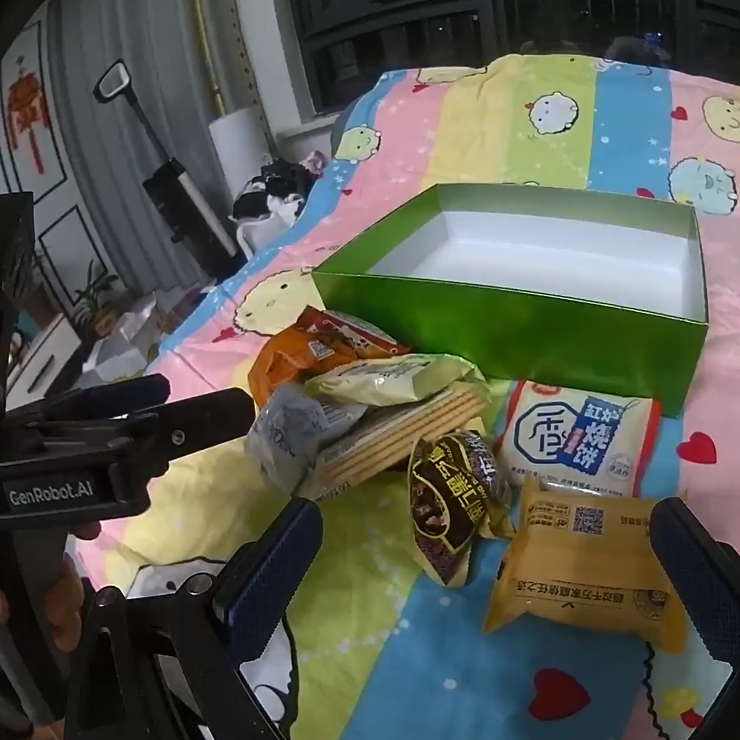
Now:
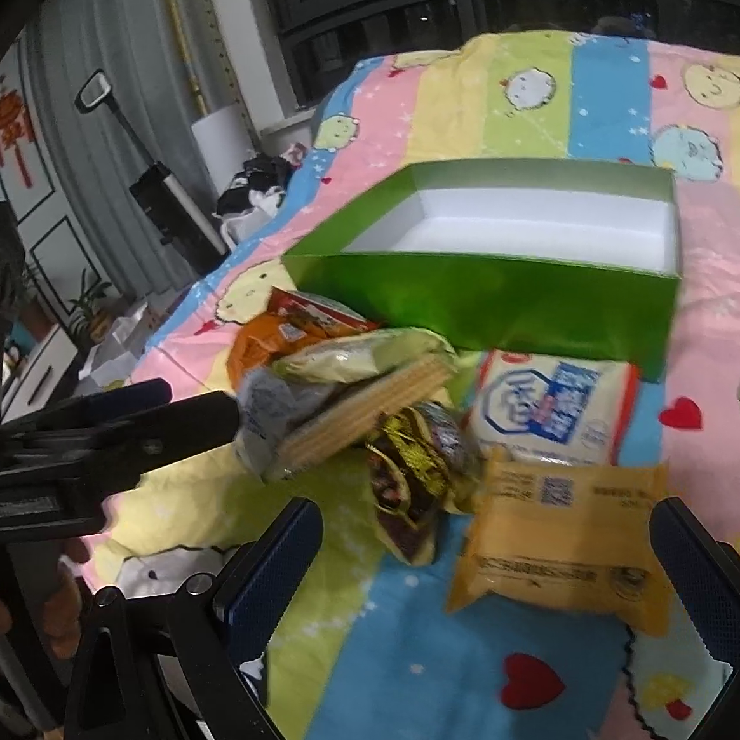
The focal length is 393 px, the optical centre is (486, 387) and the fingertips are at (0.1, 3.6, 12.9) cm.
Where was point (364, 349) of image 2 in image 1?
[401, 374]
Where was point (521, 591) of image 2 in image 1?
[554, 612]
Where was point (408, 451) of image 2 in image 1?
[452, 479]
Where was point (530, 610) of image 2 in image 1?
[561, 630]
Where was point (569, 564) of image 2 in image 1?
[599, 587]
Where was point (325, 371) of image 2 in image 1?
[359, 394]
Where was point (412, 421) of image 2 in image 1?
[454, 450]
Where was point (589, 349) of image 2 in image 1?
[614, 384]
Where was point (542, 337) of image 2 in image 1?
[569, 370]
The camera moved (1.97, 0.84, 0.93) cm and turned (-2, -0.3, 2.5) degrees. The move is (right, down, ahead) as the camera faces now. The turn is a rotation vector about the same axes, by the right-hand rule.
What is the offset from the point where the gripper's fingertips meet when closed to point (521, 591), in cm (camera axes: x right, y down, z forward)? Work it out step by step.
Same point in image 1: (554, 612)
Lens distortion: too large to triangulate
Depth by eye ≈ 13.3 cm
Right of the camera ≈ 1.3 cm
Down from the camera ≈ 7.7 cm
From the fingertips = (right, down, depth) - fingertips = (1.3, 7.7, 13.3) - (0.1, 3.6, 12.9) = (1.2, 4.1, 0.4) cm
Between the fingers? no
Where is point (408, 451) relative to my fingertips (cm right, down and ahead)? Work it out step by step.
Same point in image 1: (452, 479)
Lens distortion: small
Corrected for the turn = (452, 479) rotated by (2, 0.3, -2.5) degrees = (458, 466)
Shift in x = 458 - 408 = 50 px
Pixels from centre = 458 - 486 = -28 px
Depth = (focal length * move right - pixels from centre * move ahead) / shift = (393 * 1.97 - (-28) * 0.93) / 50 = (774.21 - (-26.04)) / 50 = 800.25 / 50 = 16.0 cm
Right of the camera ≈ -3.3 cm
Down from the camera ≈ 2.7 cm
From the fingertips = (right, down, depth) - fingertips = (-3.3, 2.7, 16.0) - (0.1, 3.6, 12.9) = (-3.4, -0.9, 3.1) cm
Between the fingers? no
